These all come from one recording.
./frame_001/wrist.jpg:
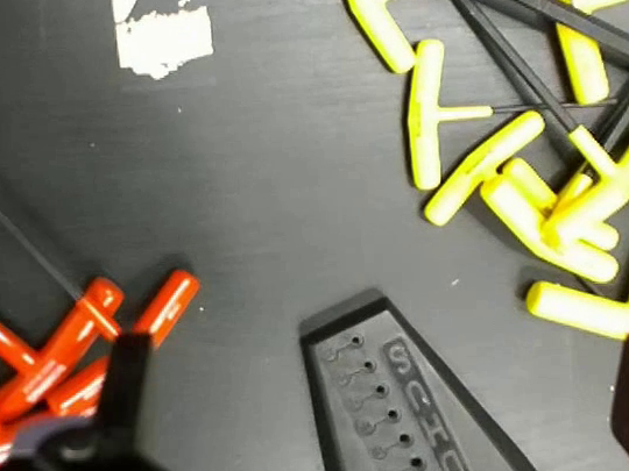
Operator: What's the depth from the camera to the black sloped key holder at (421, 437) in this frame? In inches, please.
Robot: 19.7 inches
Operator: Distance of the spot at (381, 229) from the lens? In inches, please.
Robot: 19.5 inches
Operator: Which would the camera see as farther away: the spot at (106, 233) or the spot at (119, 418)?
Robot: The spot at (106, 233)
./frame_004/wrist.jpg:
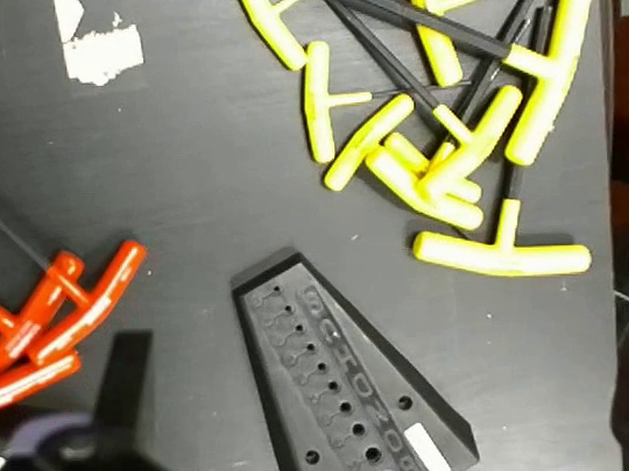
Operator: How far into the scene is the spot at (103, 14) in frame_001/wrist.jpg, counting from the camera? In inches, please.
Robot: 17.4 inches
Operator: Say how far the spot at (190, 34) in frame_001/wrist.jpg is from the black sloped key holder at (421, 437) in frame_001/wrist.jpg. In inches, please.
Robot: 10.3 inches
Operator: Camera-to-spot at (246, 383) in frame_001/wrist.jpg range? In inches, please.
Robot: 19.8 inches
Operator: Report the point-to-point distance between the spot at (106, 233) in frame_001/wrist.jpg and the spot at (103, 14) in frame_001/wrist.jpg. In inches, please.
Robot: 4.6 inches
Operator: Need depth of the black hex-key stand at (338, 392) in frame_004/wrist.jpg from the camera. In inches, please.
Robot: 24.0 inches
